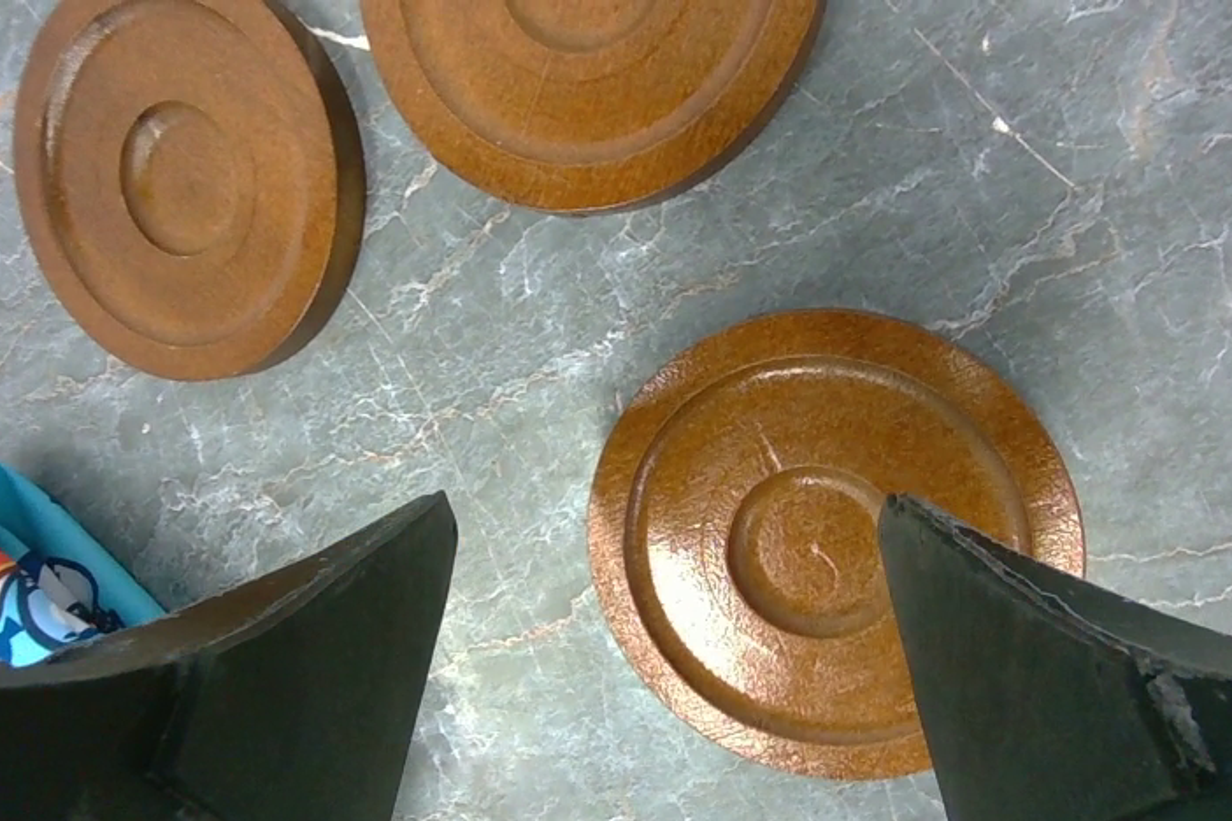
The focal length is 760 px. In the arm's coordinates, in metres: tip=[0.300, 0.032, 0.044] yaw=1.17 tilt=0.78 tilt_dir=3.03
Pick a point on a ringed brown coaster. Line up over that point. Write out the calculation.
Ringed brown coaster: pixel (816, 411)
Going straight down, the gripper lands at: (698, 478)
Error right in the picture ≈ 0.027 m
Error up in the picture ≈ 0.017 m
Picture right, in the arm's axes = (cos(yaw), sin(yaw)) = (cos(1.17), sin(1.17)) = (0.390, 0.921)
Picture up, in the arm's axes = (-sin(yaw), cos(yaw)) = (-0.921, 0.390)
Move = error right × picture right + error up × picture up = 0.027 × (0.390, 0.921) + 0.017 × (-0.921, 0.390) = (-0.005, 0.031) m
New position = tip + move = (0.300, 0.032) + (-0.005, 0.031) = (0.295, 0.063) m
Distance to move = √((-0.005)² + 0.031²) = 0.031 m
Already lined up (within 0.02 m)? 0.031 ≥ 0.02, so no
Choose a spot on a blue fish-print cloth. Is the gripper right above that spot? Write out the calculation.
Blue fish-print cloth: pixel (32, 592)
Going straight down, the gripper lands at: (698, 478)
Error right in the picture ≈ -0.184 m
Error up in the picture ≈ -0.039 m
Picture right, in the arm's axes = (cos(yaw), sin(yaw)) = (cos(1.17), sin(1.17)) = (0.390, 0.921)
Picture up, in the arm's axes = (-sin(yaw), cos(yaw)) = (-0.921, 0.390)
Move = error right × picture right + error up × picture up = -0.184 × (0.390, 0.921) + (-0.039) × (-0.921, 0.390) = (-0.036, -0.185) m
New position = tip + move = (0.300, 0.032) + (-0.036, -0.185) = (0.264, -0.153) m
Distance to move = √((-0.036)² + (-0.185)²) = 0.188 m
Lined up (within 0.02 m)? 0.188 ≥ 0.02, so no
